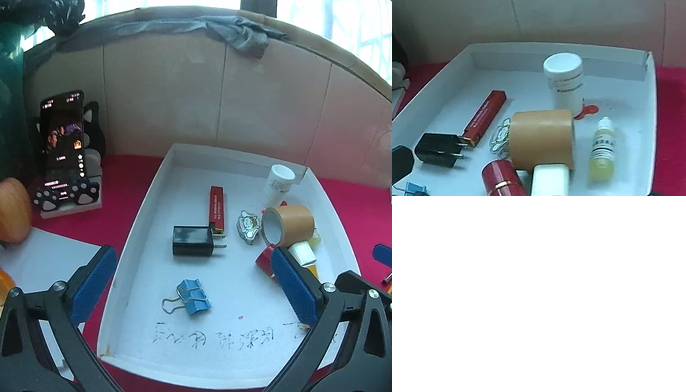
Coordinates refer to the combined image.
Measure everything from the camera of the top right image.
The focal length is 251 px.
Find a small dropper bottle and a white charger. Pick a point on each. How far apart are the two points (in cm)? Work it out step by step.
Small dropper bottle: at (603, 150), depth ~ 19.6 cm
White charger: at (550, 183), depth ~ 17.5 cm
Difference across the image ~ 4.8 cm
Depth difference = 19.6 - 17.5 = 2.1 cm
Total distance = sqrt(difference across the image**2 + depth difference**2) = sqrt(4.8**2 + 2.1**2) = 5.2 cm
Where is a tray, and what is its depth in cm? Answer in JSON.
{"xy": [650, 130], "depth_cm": 18.6}
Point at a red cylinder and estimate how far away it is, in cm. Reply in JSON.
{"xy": [502, 185], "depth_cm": 18.1}
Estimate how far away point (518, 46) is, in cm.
32.1
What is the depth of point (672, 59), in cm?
29.2
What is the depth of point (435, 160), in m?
0.23
